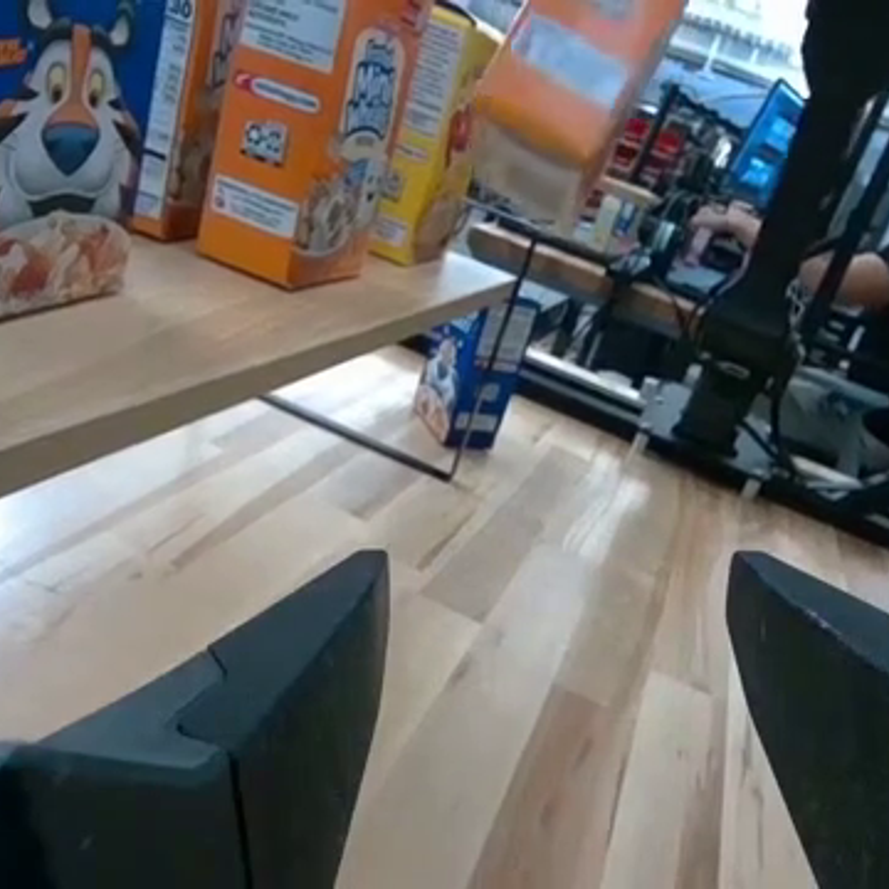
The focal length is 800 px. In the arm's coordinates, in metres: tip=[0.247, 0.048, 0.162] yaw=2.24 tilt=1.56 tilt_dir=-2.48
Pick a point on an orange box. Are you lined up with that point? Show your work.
Orange box: at (176, 149)
Spot straight below the gripper: below the picture
Gap right in the picture: about -0.142 m
Gap up in the picture: about 0.226 m
Picture right, in the arm's axes = (cos(yaw), sin(yaw)) = (cos(2.24), sin(2.24)) = (-0.620, 0.784)
Picture up, in the arm's axes = (-sin(yaw), cos(yaw)) = (-0.784, -0.620)
Move = gap right * picture right + gap up * picture up = -0.142 * (-0.620, 0.784) + 0.226 * (-0.784, -0.620) = (-0.089, -0.251) m
New position = tip + move = (0.247, 0.048) + (-0.089, -0.251) = (0.158, -0.203) m
Distance to move = sqrt((-0.089)^2 + (-0.251)^2) = 0.266 m
Lined up (within 0.02 m)? 0.266 >= 0.02, so no
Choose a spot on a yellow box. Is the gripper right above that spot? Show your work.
Yellow box: at (428, 176)
Spot straight below the gripper: below the picture
Gap right in the picture: about -0.055 m
Gap up in the picture: about 0.328 m
Picture right, in the arm's axes = (cos(yaw), sin(yaw)) = (cos(2.24), sin(2.24)) = (-0.620, 0.784)
Picture up, in the arm's axes = (-sin(yaw), cos(yaw)) = (-0.784, -0.620)
Move = gap right * picture right + gap up * picture up = -0.055 * (-0.620, 0.784) + 0.328 * (-0.784, -0.620) = (-0.223, -0.246) m
New position = tip + move = (0.247, 0.048) + (-0.223, -0.246) = (0.024, -0.198) m
Distance to move = sqrt((-0.223)^2 + (-0.246)^2) = 0.332 m
Lined up (within 0.02 m)? 0.332 >= 0.02, so no
